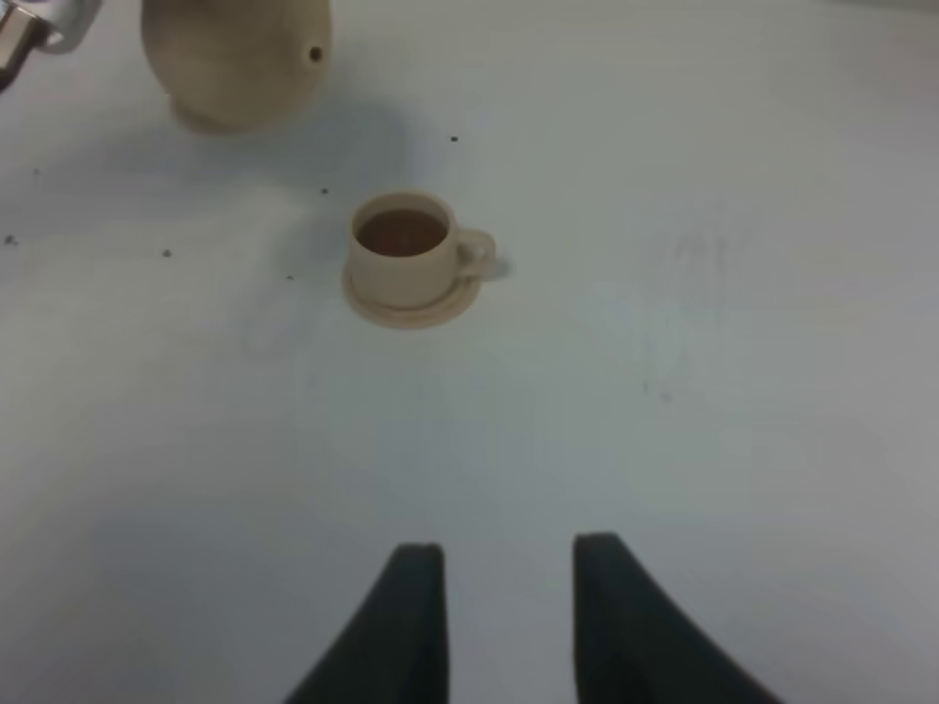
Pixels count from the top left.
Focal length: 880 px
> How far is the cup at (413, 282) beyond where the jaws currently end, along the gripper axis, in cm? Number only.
32.2
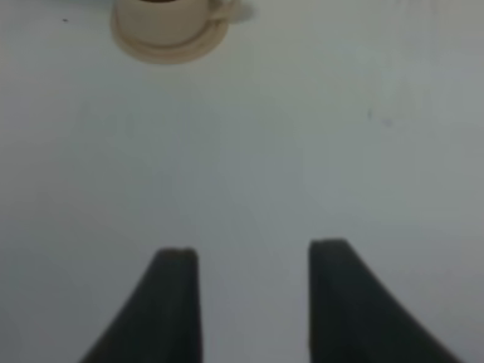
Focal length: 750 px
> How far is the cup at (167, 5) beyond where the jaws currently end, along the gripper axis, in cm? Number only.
31.3
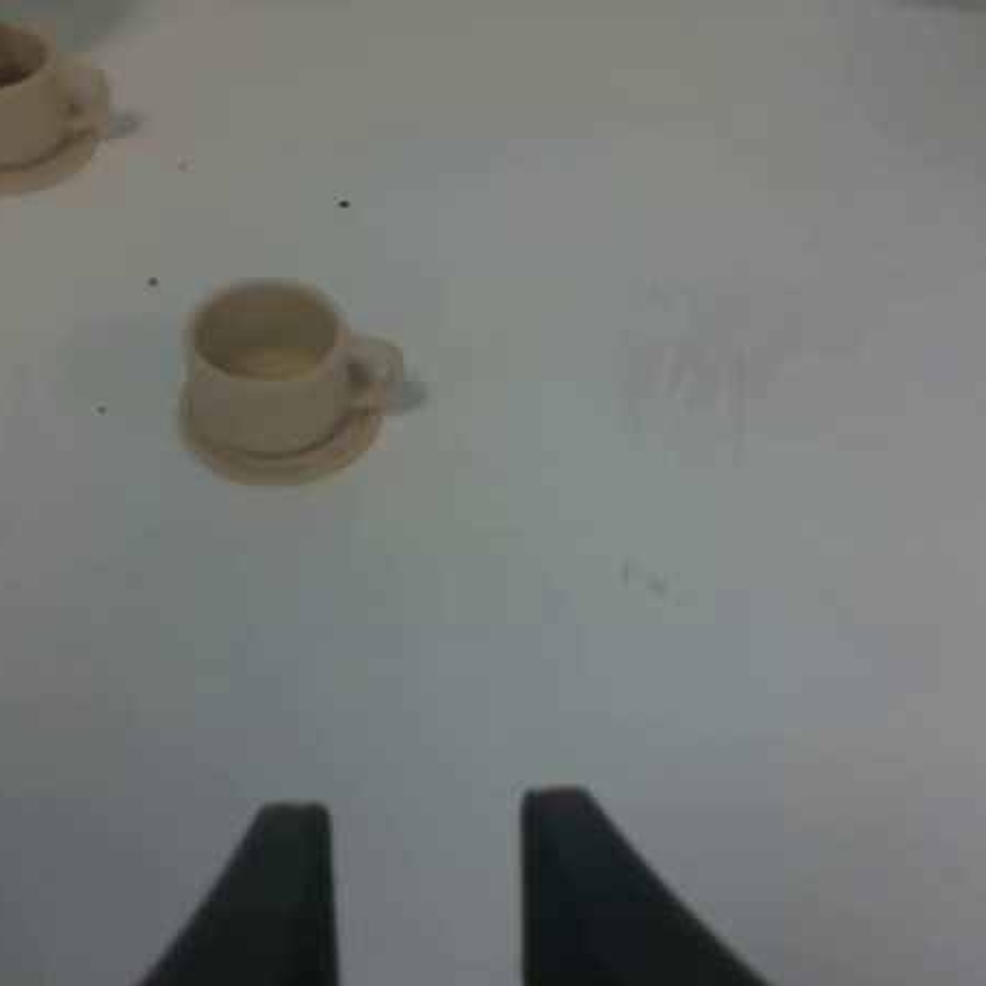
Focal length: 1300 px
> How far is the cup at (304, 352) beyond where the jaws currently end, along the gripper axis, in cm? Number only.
36.0
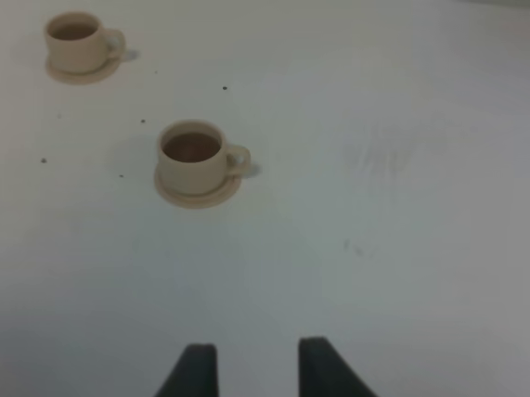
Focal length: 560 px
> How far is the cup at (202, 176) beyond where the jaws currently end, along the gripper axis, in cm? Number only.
32.2
